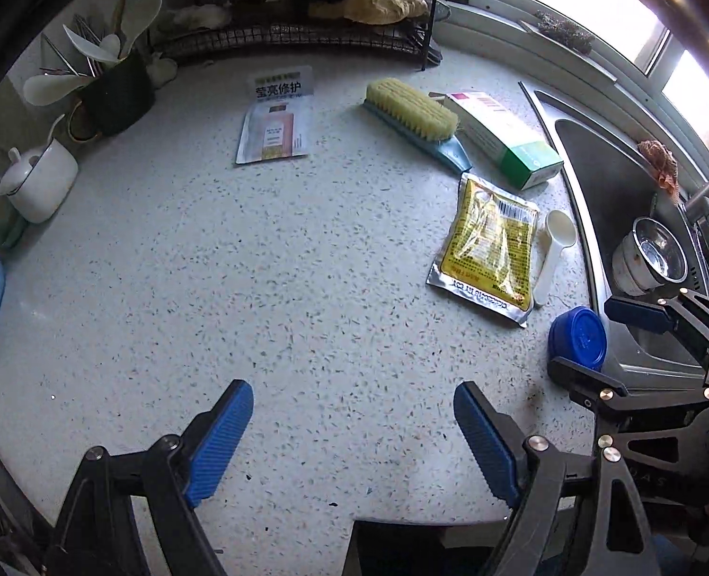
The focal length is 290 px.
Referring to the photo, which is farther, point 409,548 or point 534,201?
point 534,201

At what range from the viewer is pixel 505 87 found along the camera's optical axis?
273 mm

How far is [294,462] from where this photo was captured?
12.1 cm

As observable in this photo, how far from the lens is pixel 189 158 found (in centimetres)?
19.2

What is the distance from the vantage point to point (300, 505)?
11.2 centimetres

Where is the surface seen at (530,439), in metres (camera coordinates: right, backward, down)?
(0.055, -0.068, 0.046)

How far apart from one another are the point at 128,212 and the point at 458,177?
256 mm

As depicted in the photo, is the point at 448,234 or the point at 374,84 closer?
the point at 448,234

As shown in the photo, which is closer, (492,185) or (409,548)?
(409,548)

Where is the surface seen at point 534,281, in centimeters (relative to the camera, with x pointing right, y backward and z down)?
(11.9, -16.5, -0.5)

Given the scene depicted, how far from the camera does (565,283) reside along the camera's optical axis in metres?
0.17

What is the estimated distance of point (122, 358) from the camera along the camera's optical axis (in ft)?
0.44

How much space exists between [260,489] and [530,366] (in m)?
0.16

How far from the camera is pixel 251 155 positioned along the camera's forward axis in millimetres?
191

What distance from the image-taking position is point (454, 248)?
0.16m

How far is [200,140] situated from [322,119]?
107 millimetres

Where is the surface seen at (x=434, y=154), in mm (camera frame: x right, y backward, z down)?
(60, -194, -100)

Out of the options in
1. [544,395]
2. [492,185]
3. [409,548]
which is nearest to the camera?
[409,548]

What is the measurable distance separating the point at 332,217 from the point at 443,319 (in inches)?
3.49

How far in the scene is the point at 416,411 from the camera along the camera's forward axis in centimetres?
13.3

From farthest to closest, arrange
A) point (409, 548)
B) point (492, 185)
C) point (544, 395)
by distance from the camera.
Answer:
point (492, 185) → point (544, 395) → point (409, 548)

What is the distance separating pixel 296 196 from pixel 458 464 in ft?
0.60

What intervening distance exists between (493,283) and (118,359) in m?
0.23
